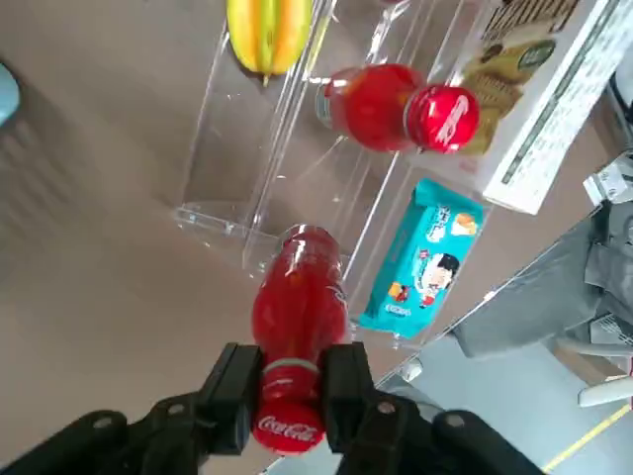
Shifting my gaze from the larger yellow fruit located at (267,30) to the teal packet located at (420,262) in this shot, do my eyes move left or right?
Answer: right
Counting items across the picture from one side, which side, left or right, should you count from for the teal packet located at (420,262) to be counted after the red drink bottle located at (300,302)?
Answer: left
In image coordinates where y increases downward, which object has the bigger y value: the teal packet located at (420,262) or the larger yellow fruit located at (267,30)?
Answer: the teal packet
If you slide a card upward over the picture from the bottom, which of the larger yellow fruit located at (267,30) or the red drink bottle located at (300,302) disappears sooner?
Answer: the red drink bottle
